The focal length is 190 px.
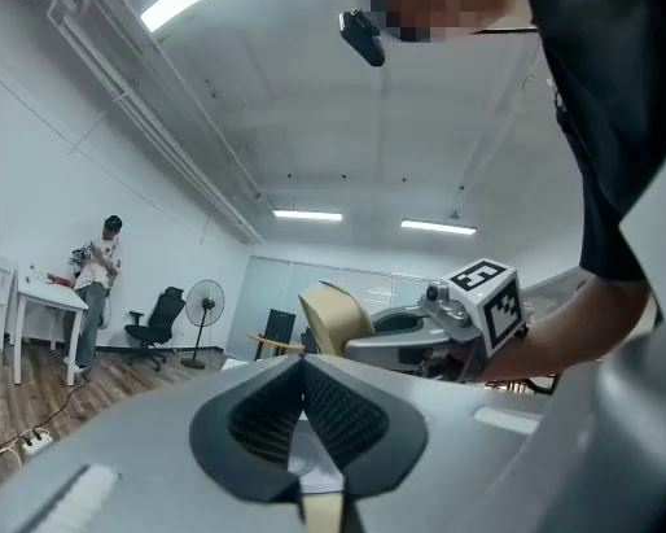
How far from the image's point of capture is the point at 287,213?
3.392 meters

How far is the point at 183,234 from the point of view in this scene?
2749 mm

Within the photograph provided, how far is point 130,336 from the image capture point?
6.015 ft

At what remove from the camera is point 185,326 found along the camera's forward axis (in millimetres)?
3021

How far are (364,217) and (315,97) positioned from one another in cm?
283.0

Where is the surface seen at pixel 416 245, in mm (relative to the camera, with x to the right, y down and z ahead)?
(1927, -469, 4377)

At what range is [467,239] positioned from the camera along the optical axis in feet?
14.061

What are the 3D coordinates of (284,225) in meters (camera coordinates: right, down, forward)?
(-1.230, -1.069, 4.799)

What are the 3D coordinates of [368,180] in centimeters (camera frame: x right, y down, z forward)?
(71.9, -165.9, 362.7)

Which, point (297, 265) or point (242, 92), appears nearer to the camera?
point (242, 92)

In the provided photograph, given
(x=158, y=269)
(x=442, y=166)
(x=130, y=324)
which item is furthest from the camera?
(x=442, y=166)

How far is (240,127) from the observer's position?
256.9 centimetres

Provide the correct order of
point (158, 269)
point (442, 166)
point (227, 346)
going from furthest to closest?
point (227, 346), point (442, 166), point (158, 269)

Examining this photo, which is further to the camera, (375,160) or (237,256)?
(237,256)

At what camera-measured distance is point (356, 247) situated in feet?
14.685

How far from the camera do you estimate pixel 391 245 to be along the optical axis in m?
4.422

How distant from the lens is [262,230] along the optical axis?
481.4cm

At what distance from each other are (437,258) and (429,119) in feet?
9.471

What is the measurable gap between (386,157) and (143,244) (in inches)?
161.65

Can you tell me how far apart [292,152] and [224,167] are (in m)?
1.318

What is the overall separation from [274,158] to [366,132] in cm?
175.8

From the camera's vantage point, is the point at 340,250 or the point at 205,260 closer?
the point at 205,260

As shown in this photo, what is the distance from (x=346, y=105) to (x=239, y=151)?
217.5 centimetres
